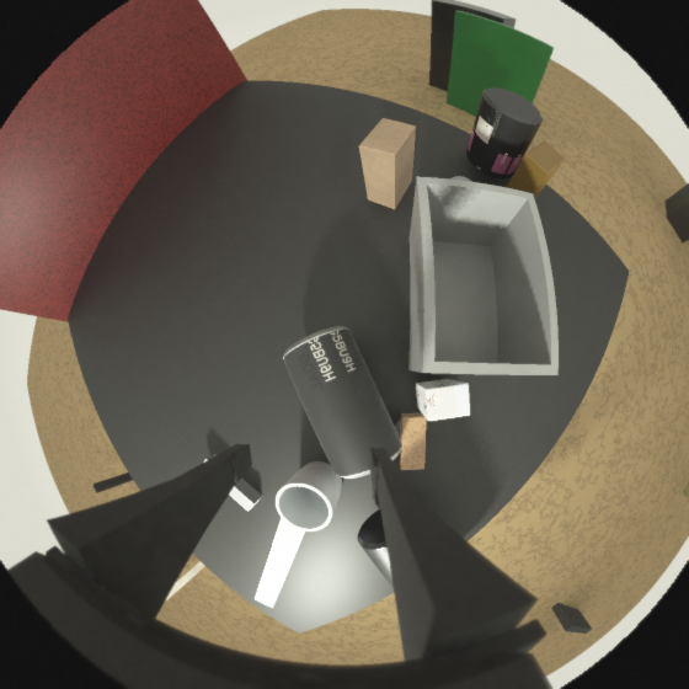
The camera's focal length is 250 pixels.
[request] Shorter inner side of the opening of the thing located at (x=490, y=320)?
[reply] 8.6 cm
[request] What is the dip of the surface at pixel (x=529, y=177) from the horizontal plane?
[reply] 90°
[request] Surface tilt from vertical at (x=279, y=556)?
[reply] 90°
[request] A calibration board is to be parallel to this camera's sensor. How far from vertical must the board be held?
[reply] 79°
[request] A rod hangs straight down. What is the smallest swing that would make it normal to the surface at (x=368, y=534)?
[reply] 90°
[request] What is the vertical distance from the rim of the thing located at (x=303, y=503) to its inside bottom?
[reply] 6.0 cm
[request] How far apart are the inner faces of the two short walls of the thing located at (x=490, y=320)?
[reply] 13.0 cm
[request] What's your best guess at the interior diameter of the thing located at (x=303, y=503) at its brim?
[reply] 4.7 cm
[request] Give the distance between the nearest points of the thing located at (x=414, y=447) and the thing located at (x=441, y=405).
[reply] 0.6 cm
